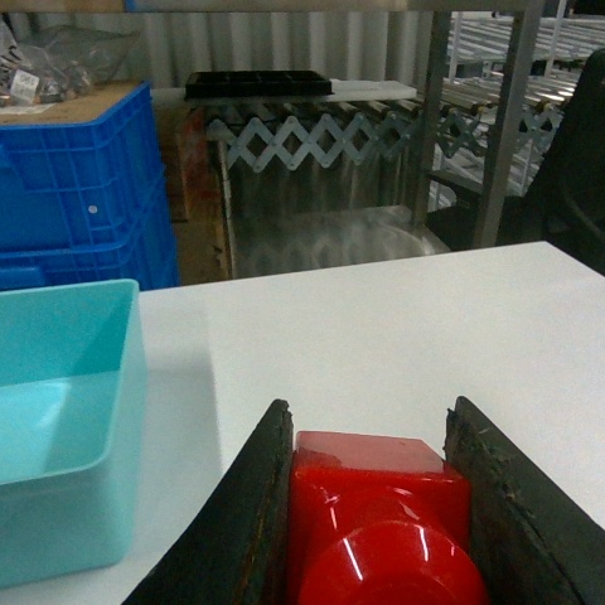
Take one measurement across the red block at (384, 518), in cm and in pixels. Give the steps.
Actual size ~ 3.0 cm
Endpoints: (290, 518), (469, 518)
Size in the image = 469 - 290 = 179 px
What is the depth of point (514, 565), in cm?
7.2
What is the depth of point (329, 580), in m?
0.069
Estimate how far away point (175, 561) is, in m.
0.064
